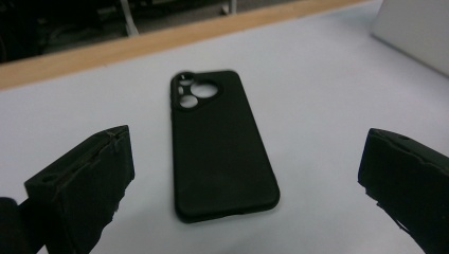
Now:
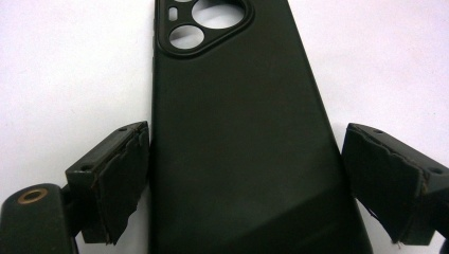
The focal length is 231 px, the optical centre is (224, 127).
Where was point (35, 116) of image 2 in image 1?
hidden
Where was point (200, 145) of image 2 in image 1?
[196, 152]
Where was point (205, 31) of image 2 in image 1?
[198, 98]
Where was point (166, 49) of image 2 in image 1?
[178, 107]
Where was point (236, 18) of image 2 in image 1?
[214, 91]
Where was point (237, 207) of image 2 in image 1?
[215, 179]
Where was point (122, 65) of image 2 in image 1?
[151, 116]
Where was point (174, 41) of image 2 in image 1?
[182, 104]
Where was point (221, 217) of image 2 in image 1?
[207, 183]
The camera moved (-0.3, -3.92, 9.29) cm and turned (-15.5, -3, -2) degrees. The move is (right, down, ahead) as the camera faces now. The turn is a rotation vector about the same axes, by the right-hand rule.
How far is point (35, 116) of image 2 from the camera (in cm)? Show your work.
Same point in image 1: hidden, so can't triangulate
Depth ≈ 10.9 cm
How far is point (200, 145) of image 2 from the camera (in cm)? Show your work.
Same point in image 1: (196, 152)
Lens distortion: small
Without the rotation = (196, 152) rotated by (15.5, 3, 2) degrees = (208, 88)
Shift in y = 88 - 145 = -57 px
Pixels from centre = 88 - 127 = -39 px
Depth = (focal length * move down - pixels from centre * move ahead) / shift = (231 * (-3.92) - (-39) * 9.29) / (-57) = (-905.52 - (-362.31)) / (-57) = -543.21 / (-57) = 9.5 cm
